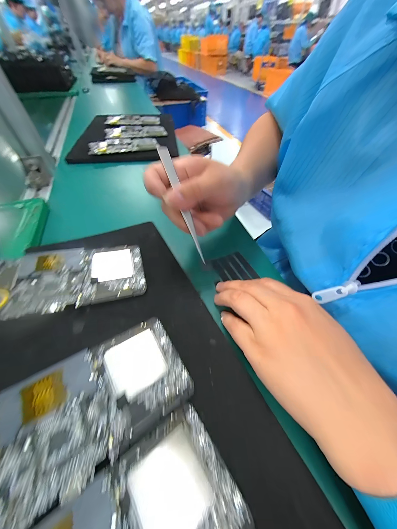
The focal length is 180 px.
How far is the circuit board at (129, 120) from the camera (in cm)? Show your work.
Opposite edges: (105, 120), (160, 119)
True size ~ 16.4 cm
Size in the image = sqrt((160 - 105)**2 + (120 - 119)**2) = 55 px
Distance = focal length * true size / size in the image = 180 * 16.4 / 55 = 53.7 cm
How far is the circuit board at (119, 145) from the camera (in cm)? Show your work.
Opposite edges: (88, 148), (158, 143)
True size ~ 16.7 cm
Size in the image = sqrt((158 - 88)**2 + (148 - 143)**2) = 70 px
Distance = focal length * true size / size in the image = 180 * 16.7 / 70 = 42.9 cm
